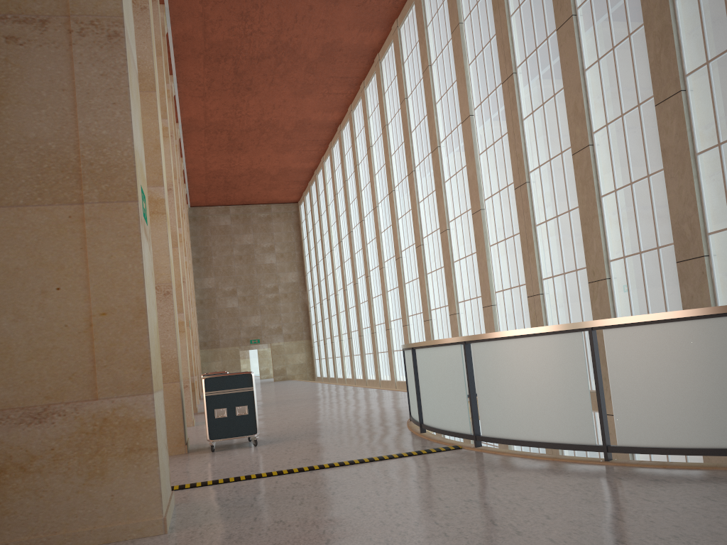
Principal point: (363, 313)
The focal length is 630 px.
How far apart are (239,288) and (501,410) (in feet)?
174

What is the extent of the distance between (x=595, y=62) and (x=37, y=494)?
1559 centimetres

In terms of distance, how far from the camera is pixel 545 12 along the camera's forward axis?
58.8 feet

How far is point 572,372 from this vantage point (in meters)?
8.13

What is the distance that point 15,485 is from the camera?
6236mm

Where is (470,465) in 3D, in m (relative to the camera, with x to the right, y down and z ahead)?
(1.45, 2.06, 8.54)

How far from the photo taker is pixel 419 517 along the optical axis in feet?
20.1

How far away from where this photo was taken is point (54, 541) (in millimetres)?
6246

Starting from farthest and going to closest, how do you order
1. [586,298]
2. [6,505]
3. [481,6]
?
[481,6]
[586,298]
[6,505]

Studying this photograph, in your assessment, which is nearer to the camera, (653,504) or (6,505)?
(653,504)

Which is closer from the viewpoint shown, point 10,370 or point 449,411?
point 10,370

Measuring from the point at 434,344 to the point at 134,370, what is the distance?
5567 millimetres

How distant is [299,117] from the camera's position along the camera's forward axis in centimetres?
4061

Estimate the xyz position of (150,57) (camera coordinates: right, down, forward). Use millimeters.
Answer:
(-4566, -5494, 13447)

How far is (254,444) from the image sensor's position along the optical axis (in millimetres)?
12879

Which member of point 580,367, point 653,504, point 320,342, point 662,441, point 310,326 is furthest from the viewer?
point 310,326

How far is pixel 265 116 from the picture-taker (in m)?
39.9

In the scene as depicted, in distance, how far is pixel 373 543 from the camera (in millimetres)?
5434

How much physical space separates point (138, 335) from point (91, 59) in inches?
119

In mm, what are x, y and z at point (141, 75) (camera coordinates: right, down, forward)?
(-4721, -5068, 13367)

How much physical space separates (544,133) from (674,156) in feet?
18.3

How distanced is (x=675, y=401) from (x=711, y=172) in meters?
7.54
